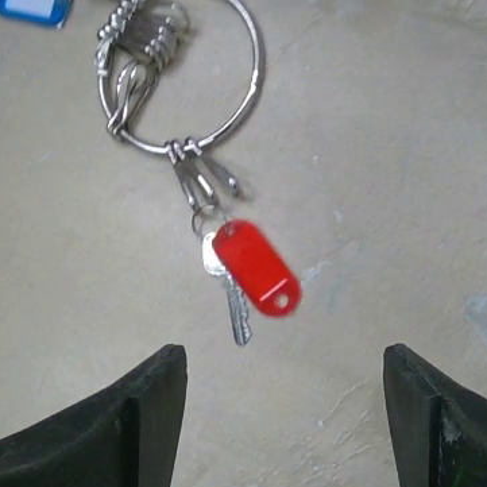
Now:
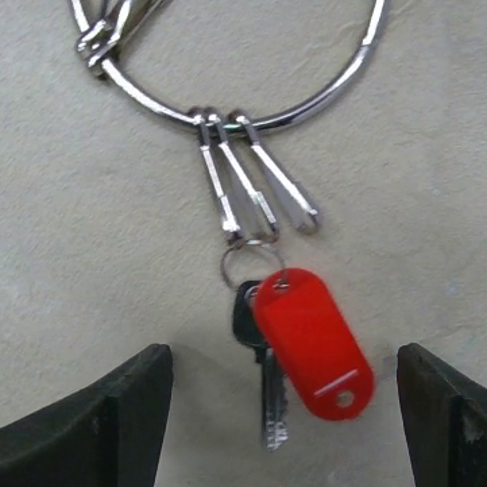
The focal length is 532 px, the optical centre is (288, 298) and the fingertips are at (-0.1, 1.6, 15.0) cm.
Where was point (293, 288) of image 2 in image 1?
[235, 232]
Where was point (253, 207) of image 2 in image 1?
[200, 187]
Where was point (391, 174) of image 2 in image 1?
[285, 153]
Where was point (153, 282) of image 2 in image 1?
[159, 248]
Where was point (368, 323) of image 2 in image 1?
[289, 247]
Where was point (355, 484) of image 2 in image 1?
[303, 364]
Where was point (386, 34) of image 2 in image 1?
[267, 76]
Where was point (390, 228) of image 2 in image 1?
[291, 186]
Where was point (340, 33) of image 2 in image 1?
[242, 83]
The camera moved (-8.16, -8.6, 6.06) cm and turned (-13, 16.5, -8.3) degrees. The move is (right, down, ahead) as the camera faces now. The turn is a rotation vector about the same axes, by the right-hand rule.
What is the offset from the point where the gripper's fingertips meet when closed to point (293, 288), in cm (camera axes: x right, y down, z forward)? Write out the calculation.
In image 1: (235, 232)
Lens distortion: small
Corrected for the turn = (235, 232) rotated by (13, -16.5, 8.3) degrees = (84, 73)
Shift in y = 73 - 288 = -215 px
Pixels from centre = 73 - 298 = -225 px
Depth = (focal length × move down - pixels from centre × move ahead) / shift = (532 × (-8.6) - (-225) × 6.06) / (-215) = (-4575.2 - (-1363.5)) / (-215) = -3211.7 / (-215) = 14.9 cm
Right of the camera = (x - centre x) × depth / focal length = (293 - 288) × 14.9 / 532 = 0.1 cm
Down from the camera = (y - centre y) × depth / focal length = (288 - 298) × 14.9 / 532 = -0.3 cm
From the fingertips = (right, down, depth) - fingertips = (0.1, -0.3, 14.9) - (-0.1, 1.6, 15.0) = (0.2, -1.9, -0.1) cm
Between the fingers? maybe
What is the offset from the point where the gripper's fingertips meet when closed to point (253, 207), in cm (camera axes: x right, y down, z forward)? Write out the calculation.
In image 1: (200, 187)
Lens distortion: small
Corrected for the turn = (200, 187) rotated by (13, -16.5, 8.3) degrees = (45, 7)
Shift in x = 45 - 253 = -208 px
Pixels from centre = 45 - 288 = -243 px
Depth = (focal length × move right - pixels from centre × move ahead) / shift = (532 × (-8.16) - (-243) × 6.06) / (-208) = (-4341.12 - (-1472.58)) / (-208) = -2868.54 / (-208) = 13.8 cm
Right of the camera = (x - centre x) × depth / focal length = (253 - 288) × 13.8 / 532 = -0.9 cm
Down from the camera = (y - centre y) × depth / focal length = (207 - 298) × 13.8 / 532 = -2.4 cm
From the fingertips = (right, down, depth) - fingertips = (-0.9, -2.4, 13.8) - (-0.1, 1.6, 15.0) = (-0.8, -4.0, -1.2) cm
Between the fingers? no
